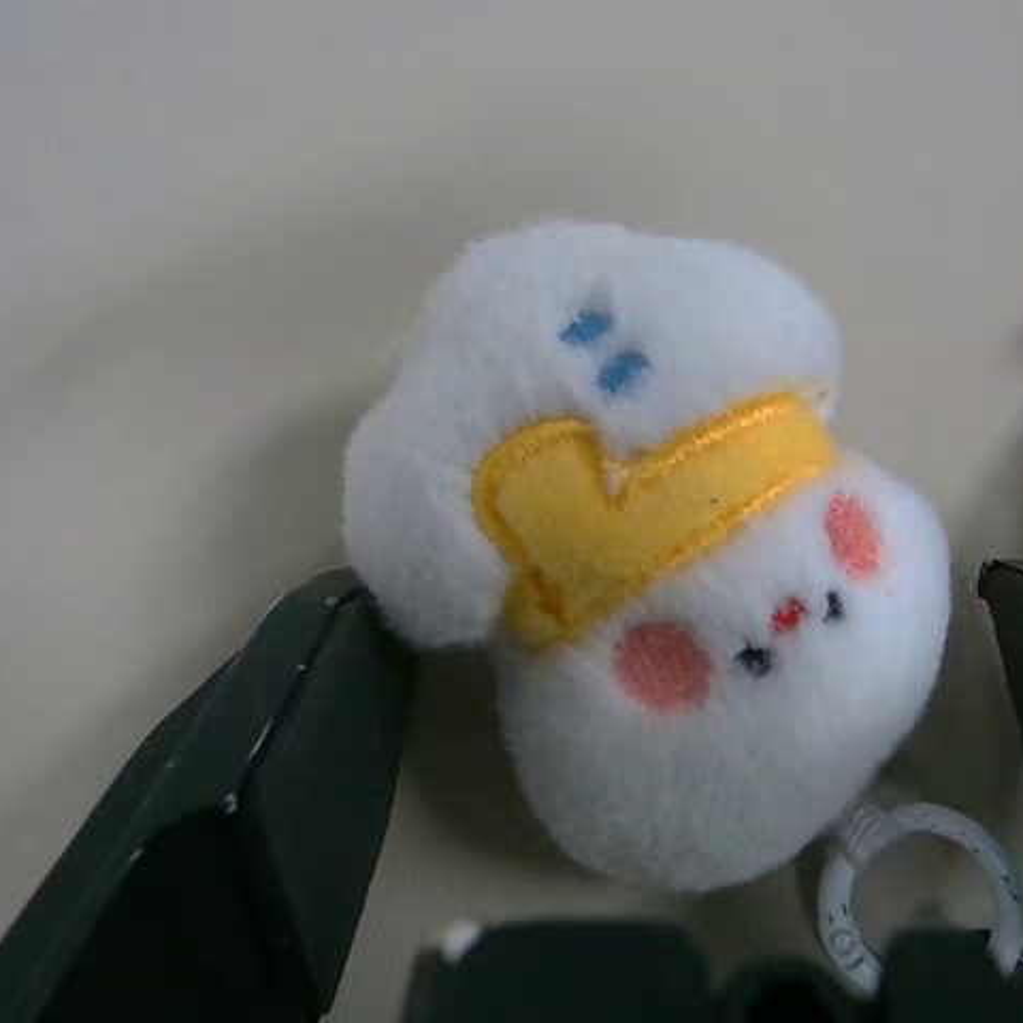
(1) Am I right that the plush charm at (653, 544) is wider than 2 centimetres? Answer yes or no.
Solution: Yes.
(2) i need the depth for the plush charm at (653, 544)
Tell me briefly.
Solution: Seen from the camera, the plush charm at (653, 544) lies at a depth of 0.077 metres.
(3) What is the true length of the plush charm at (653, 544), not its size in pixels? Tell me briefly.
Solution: At full length, the plush charm at (653, 544) measures close to 0.068 metres.
